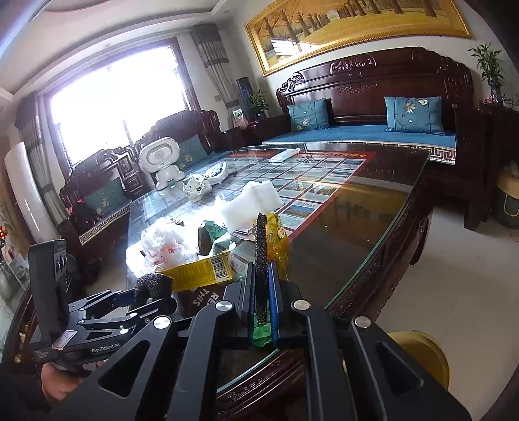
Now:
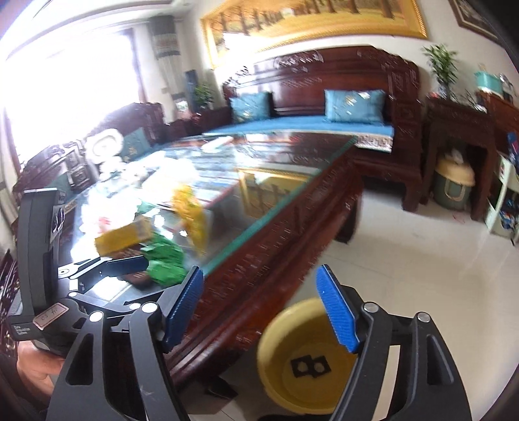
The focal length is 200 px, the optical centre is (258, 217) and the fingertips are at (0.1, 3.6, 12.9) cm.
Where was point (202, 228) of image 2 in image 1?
[286, 260]
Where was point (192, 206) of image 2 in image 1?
[280, 239]
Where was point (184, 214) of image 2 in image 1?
[272, 250]
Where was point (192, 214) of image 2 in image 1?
[280, 248]
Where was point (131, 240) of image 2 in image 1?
[207, 280]
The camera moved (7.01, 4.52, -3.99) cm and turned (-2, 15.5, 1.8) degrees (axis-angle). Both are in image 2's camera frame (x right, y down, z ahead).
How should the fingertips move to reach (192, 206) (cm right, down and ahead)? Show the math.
In image 1: (280, 239)
Lens distortion: too large to triangulate
Estimated depth: about 35.4 cm
Right of the camera: about -12.1 cm
Down from the camera: about -2.0 cm
From the fingertips = (right, down, depth) - fingertips = (-12.1, -2.0, 35.4) - (0.1, 3.6, 12.9) = (-12.2, -5.6, 22.5) cm
Would the fingertips close on that exact spot? no
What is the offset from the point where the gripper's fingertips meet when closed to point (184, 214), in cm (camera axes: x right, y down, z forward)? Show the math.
In image 1: (272, 250)
Lens distortion: too large to triangulate
Estimated depth: about 34.7 cm
Right of the camera: about -13.6 cm
Down from the camera: about -0.6 cm
From the fingertips = (right, down, depth) - fingertips = (-13.6, -0.6, 34.7) - (0.1, 3.6, 12.9) = (-13.7, -4.2, 21.8) cm
Would the fingertips close on that exact spot? no
